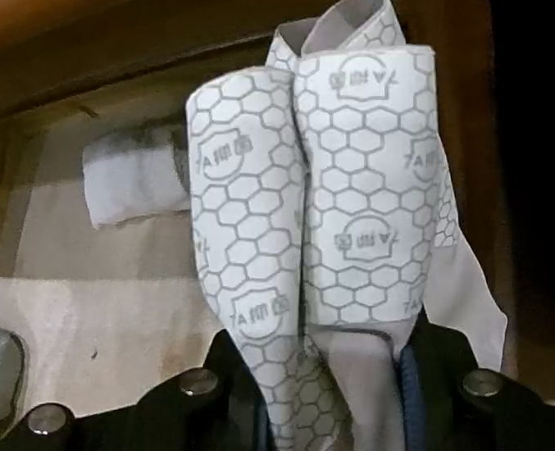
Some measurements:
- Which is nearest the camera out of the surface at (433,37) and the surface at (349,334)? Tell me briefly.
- The surface at (349,334) is nearer the lens.
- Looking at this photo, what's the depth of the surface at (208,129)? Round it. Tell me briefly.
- About 8 centimetres from the camera.
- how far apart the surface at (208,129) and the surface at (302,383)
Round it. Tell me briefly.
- Approximately 5 centimetres.
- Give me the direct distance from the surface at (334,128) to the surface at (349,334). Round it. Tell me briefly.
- That's roughly 4 centimetres.
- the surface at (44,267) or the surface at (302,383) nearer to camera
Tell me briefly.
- The surface at (302,383) is closer.
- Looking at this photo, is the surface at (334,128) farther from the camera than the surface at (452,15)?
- Nope.
